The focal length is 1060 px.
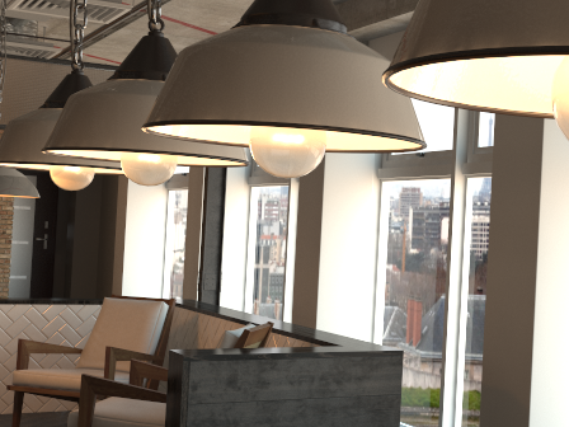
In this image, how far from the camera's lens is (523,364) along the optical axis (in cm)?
523

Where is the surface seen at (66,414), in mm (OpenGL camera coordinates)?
(-1539, -1479, -8244)

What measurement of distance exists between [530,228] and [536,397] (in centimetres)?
85

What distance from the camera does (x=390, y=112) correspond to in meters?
1.29

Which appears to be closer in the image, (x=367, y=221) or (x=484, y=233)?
(x=484, y=233)

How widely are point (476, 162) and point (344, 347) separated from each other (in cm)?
178

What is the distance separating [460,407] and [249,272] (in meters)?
4.07

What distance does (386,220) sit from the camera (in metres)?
7.91

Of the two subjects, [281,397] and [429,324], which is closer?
[281,397]

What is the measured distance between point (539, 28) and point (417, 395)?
688cm

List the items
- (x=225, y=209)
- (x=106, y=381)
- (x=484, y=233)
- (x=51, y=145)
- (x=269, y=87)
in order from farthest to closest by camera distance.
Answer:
(x=225, y=209) > (x=484, y=233) > (x=106, y=381) > (x=51, y=145) > (x=269, y=87)

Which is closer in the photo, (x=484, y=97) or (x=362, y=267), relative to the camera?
(x=484, y=97)

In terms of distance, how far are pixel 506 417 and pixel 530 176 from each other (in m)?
1.26

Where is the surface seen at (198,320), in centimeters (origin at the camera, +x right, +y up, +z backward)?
(-59, -79, -803)

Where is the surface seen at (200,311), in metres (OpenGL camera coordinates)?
(-0.58, -0.72, -7.99)

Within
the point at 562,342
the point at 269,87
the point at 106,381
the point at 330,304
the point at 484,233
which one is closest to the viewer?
the point at 269,87

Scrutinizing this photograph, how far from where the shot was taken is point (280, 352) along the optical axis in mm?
5343

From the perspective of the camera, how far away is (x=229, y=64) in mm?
1272

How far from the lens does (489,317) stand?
5.55 metres

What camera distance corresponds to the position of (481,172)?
6628 mm

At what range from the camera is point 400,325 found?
7617mm

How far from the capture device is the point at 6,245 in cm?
1369

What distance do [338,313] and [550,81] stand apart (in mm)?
6950
